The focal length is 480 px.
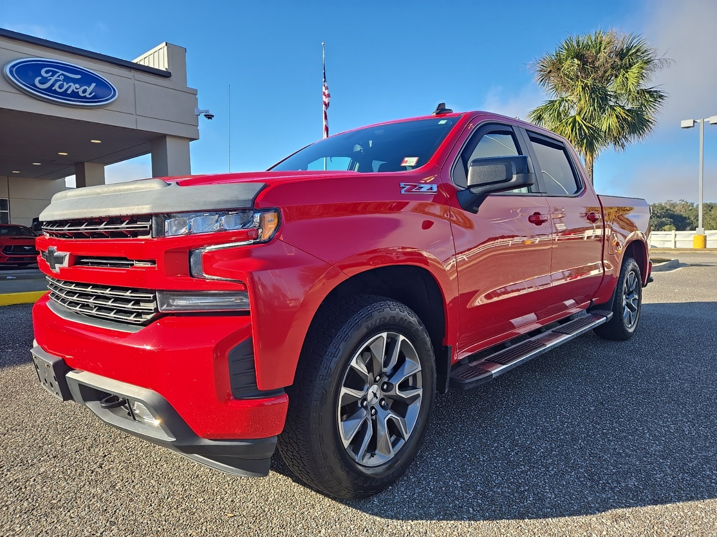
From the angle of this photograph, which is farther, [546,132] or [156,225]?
[546,132]

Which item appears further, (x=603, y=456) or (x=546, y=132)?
(x=546, y=132)

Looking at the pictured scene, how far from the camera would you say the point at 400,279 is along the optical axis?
246 cm

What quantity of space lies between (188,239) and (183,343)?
375 mm

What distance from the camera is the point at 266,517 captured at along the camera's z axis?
199cm

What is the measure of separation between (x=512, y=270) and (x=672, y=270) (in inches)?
479

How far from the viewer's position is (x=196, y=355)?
1676mm

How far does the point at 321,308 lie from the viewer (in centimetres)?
208

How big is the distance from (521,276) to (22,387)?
143 inches

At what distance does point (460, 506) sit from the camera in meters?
2.07

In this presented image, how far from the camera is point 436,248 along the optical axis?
2.43 m

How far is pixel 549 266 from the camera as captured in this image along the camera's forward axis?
11.2ft

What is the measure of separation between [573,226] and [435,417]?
6.22 feet

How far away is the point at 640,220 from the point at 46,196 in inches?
936

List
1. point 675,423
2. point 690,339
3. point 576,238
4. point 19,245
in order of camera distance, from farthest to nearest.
point 19,245, point 690,339, point 576,238, point 675,423

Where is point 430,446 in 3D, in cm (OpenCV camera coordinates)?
(40, 98, 263)

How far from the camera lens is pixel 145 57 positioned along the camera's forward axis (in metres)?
13.7

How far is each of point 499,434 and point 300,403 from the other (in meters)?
1.43

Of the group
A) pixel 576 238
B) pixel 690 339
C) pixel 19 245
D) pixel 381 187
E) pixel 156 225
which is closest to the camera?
pixel 156 225

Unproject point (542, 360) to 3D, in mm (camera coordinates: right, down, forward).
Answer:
(1649, 827, 4293)

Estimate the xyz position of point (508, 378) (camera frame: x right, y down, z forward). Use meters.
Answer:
(1.18, 0.87, 3.78)

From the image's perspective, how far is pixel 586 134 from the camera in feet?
44.5

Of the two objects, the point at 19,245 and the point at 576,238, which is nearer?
the point at 576,238
